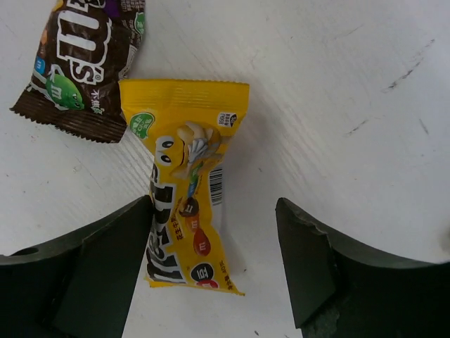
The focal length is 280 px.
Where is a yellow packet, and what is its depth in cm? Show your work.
Pixel: (186, 191)
Edges: (178, 284), (184, 79)
Span in pixels = √((184 − 178)² + (284 − 79)²) = 205 px
Physical span ≈ 11.1 cm
Depth = focal length × physical span / span in pixels = 280 × 11.1 / 205 = 15.2 cm
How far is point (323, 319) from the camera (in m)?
0.078
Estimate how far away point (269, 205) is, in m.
0.173
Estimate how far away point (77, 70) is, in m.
0.130
